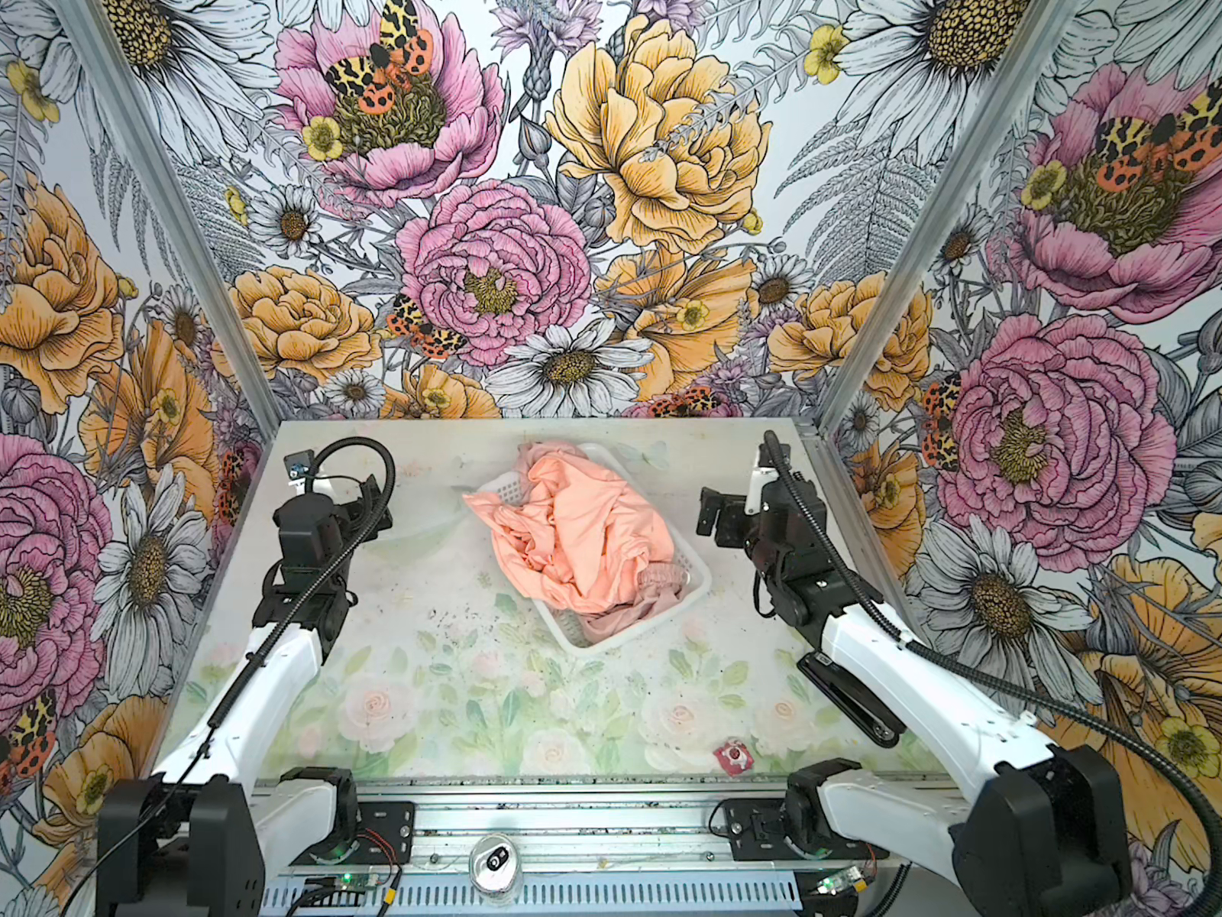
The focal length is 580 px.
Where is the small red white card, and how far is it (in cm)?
(734, 757), 76.5 cm
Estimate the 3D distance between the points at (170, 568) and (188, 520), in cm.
8.8
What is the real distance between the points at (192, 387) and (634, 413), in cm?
85.5
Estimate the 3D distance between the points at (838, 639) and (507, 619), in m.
0.519
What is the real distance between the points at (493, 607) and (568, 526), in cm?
19.3
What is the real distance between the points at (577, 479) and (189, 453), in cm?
64.9
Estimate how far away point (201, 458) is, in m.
1.006
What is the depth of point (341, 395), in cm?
122.7
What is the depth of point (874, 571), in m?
1.035
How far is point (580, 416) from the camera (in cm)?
128.3
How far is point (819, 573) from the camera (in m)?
0.641
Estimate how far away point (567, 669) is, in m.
0.901
